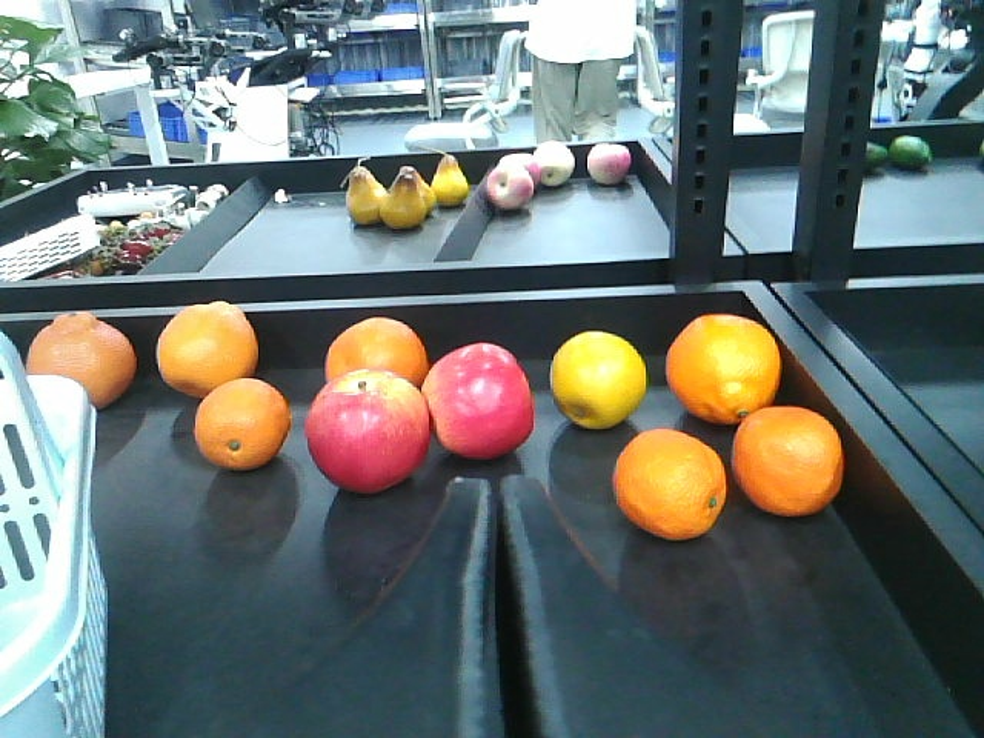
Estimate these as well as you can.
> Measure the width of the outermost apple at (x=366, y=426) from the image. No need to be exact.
About 10cm across.
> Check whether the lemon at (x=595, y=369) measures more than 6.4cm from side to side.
Yes.
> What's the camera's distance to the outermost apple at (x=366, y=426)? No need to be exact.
Roughly 57cm from the viewpoint.
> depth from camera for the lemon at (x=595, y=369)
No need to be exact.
Looks like 64cm.
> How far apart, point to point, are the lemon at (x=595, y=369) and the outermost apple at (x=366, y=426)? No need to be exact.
Approximately 20cm.
